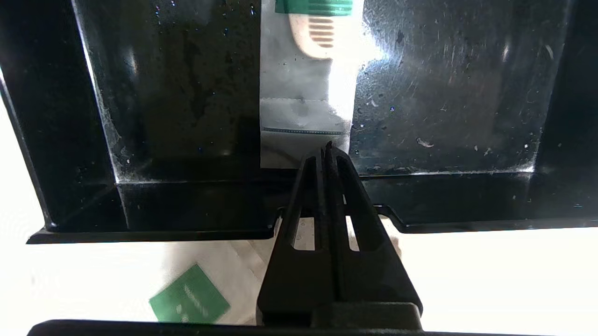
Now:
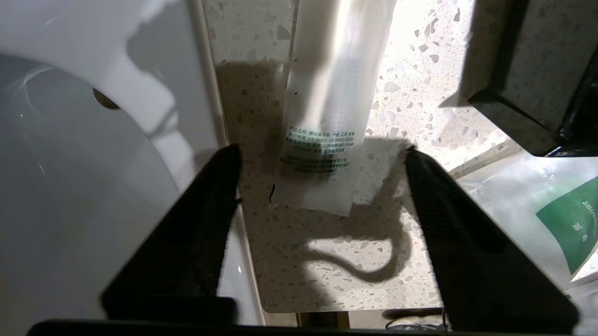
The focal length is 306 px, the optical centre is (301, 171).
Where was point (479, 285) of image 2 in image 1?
on the gripper
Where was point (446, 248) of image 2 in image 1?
on the gripper
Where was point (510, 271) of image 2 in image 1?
on the gripper
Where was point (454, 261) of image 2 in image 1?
on the gripper
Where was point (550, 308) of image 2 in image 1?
on the gripper
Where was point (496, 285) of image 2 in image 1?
on the gripper
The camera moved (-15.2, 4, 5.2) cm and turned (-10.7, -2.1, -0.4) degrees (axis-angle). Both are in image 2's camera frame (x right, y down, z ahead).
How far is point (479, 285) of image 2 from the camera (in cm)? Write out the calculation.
Same point in image 1: it moves with the camera, so can't triangulate
Depth by eye ≈ 7.2 cm
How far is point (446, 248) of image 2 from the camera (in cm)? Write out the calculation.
Same point in image 1: it moves with the camera, so can't triangulate
Depth by eye ≈ 8.9 cm
